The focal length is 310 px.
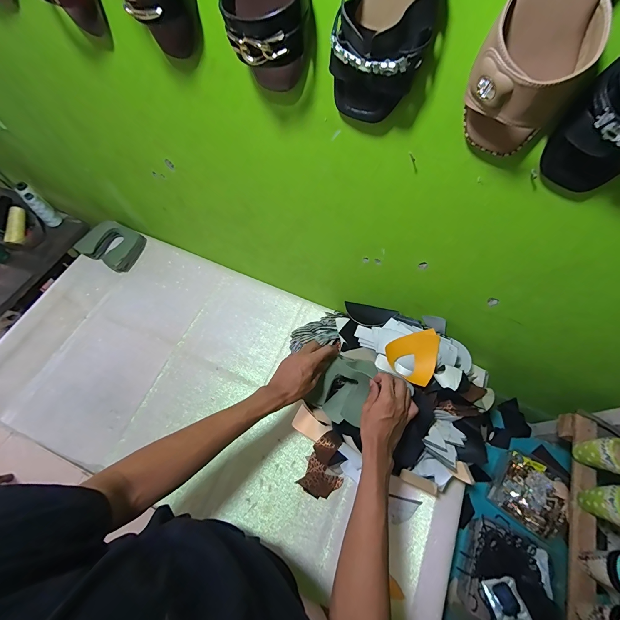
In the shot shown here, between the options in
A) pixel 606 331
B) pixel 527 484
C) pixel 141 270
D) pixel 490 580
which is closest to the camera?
pixel 606 331

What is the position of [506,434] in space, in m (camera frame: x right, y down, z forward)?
(0.545, 0.346, 0.854)

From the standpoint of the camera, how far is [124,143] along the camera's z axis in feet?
2.203

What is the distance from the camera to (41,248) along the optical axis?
923mm

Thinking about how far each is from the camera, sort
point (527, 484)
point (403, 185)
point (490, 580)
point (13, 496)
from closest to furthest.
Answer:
point (13, 496) < point (403, 185) < point (490, 580) < point (527, 484)

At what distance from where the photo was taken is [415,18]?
274 millimetres

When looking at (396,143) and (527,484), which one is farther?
(527,484)

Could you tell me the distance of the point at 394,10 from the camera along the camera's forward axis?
280 millimetres

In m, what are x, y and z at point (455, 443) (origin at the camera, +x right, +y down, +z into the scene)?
(0.278, 0.255, 0.587)

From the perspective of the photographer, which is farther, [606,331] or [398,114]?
[606,331]

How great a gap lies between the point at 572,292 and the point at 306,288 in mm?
577

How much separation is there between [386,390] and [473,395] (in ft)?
0.798

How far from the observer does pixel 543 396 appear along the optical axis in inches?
32.92

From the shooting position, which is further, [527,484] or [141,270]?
[141,270]

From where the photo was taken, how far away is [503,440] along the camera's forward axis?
851 mm

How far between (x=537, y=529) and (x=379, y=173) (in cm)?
87.3

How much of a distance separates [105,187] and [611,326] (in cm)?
119.9

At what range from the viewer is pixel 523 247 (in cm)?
46.7

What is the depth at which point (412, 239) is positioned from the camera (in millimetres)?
536

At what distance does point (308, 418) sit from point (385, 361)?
0.673 feet

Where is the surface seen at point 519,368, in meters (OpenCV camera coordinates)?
(0.518, 0.145, 0.761)

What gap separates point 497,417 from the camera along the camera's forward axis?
2.891ft

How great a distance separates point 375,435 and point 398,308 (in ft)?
1.113
